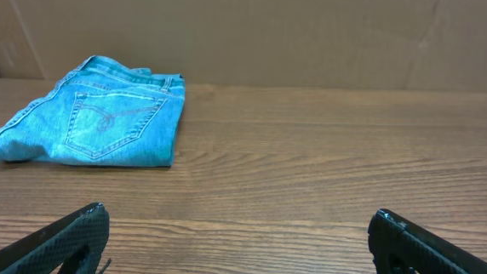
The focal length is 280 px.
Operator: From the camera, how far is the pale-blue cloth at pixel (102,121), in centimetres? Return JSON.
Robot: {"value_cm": 39.6}
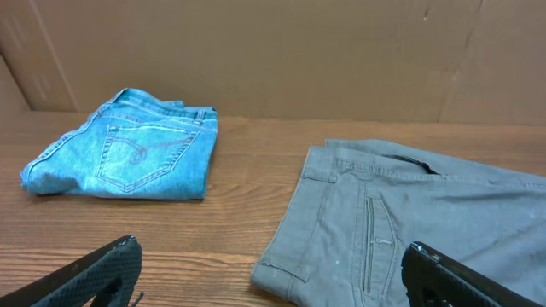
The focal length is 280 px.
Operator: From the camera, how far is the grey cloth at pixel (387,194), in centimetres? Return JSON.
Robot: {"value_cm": 37.2}
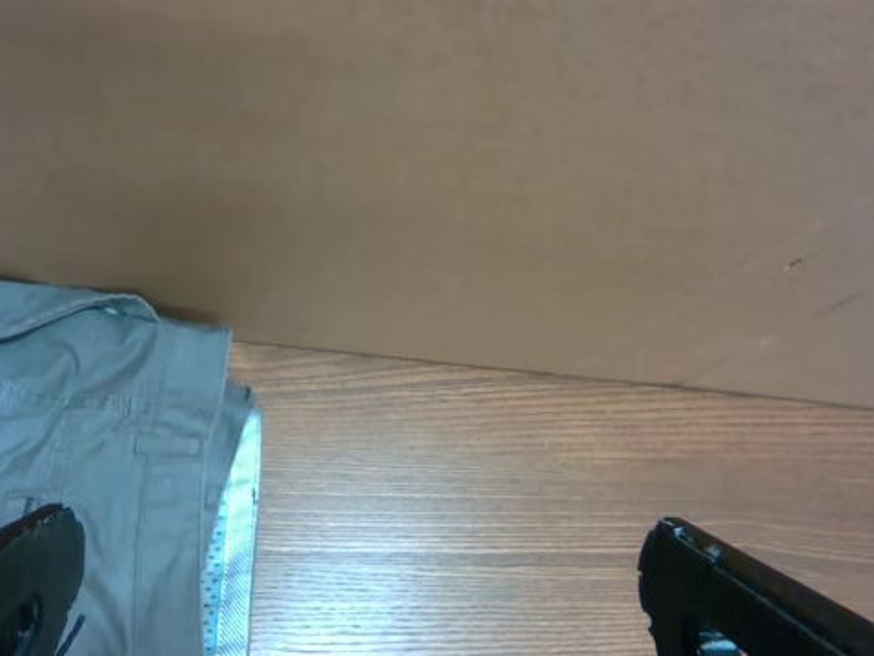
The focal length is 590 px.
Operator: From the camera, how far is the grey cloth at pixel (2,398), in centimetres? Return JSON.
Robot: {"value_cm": 36.1}
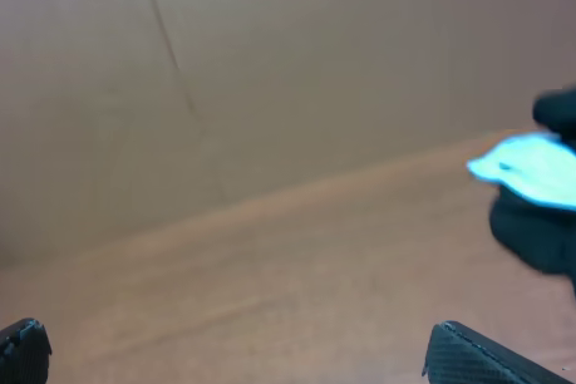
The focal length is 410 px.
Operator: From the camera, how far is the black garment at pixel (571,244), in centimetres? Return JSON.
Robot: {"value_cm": 32.3}
